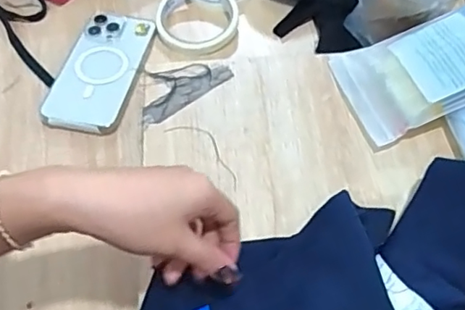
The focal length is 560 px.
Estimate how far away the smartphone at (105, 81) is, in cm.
59.8
